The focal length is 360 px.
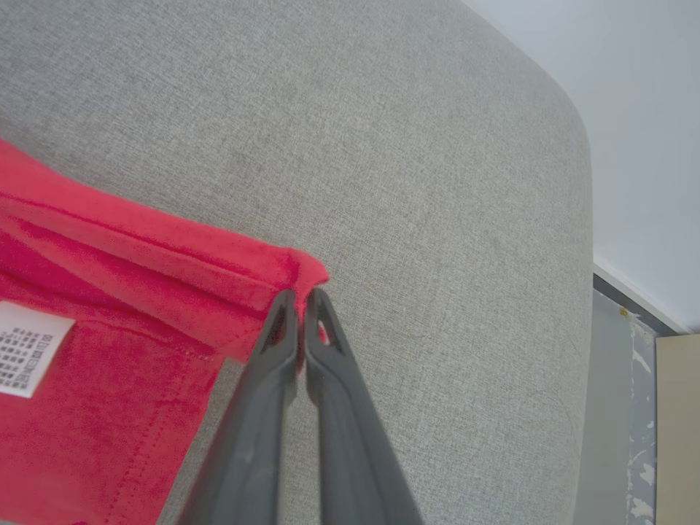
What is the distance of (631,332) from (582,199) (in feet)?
2.63

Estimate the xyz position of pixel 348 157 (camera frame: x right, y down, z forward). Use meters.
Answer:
(-0.001, -0.060, 0.208)

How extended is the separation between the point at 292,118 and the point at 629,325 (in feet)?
3.53

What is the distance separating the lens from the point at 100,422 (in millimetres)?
121

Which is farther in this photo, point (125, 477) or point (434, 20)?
point (434, 20)

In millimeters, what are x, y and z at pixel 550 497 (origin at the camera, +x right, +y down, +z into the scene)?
(131, 153, 229)

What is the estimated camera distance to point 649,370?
36.55 inches

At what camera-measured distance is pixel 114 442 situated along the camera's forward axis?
12.0 cm

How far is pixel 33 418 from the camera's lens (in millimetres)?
109

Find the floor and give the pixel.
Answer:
[610, 428]

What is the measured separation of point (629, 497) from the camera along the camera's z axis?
760 mm

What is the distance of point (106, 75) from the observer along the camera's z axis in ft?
0.50

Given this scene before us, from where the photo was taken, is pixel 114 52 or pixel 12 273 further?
pixel 114 52

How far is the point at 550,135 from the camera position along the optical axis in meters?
0.34

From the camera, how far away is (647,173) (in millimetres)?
604

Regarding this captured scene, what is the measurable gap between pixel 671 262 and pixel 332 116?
2.804ft

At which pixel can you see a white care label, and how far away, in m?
[7,348], 0.101 m

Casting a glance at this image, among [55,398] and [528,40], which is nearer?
[55,398]

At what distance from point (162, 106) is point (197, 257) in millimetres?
84
